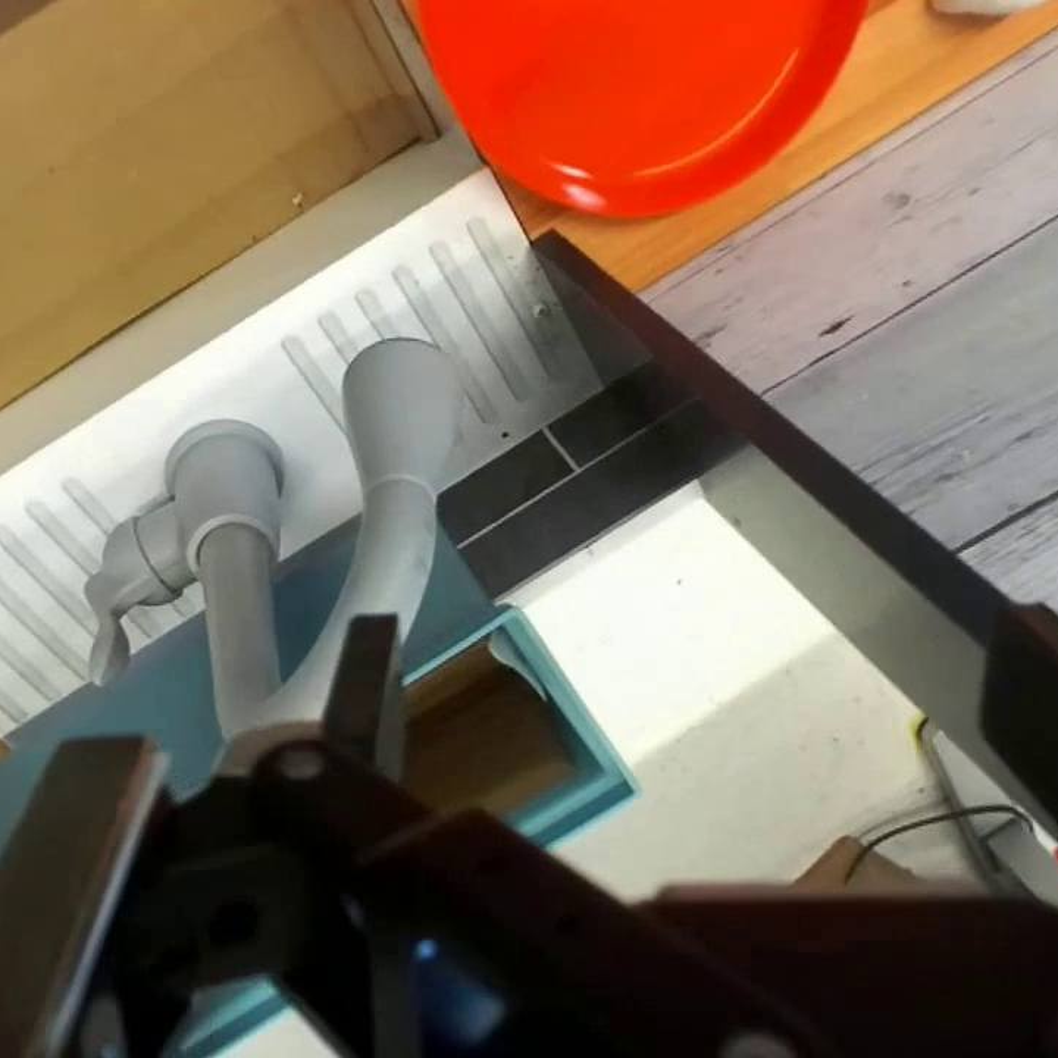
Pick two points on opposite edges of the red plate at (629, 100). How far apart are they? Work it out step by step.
Real span ≈ 14.5 cm
Edges: (454, 108), (816, 108)
Apparent span = 816 − 454 = 362 px
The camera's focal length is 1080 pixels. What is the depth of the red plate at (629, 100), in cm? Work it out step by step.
Depth = focal length × real span / apparent span = 1080 × 14.5 / 362 = 43.3 cm
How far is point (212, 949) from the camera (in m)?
0.114
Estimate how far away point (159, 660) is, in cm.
45.6
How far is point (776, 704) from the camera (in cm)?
125.6
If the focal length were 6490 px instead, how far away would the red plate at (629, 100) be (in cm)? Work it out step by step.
Depth = focal length × real span / apparent span = 6490 × 14.5 / 362 = 260.0 cm
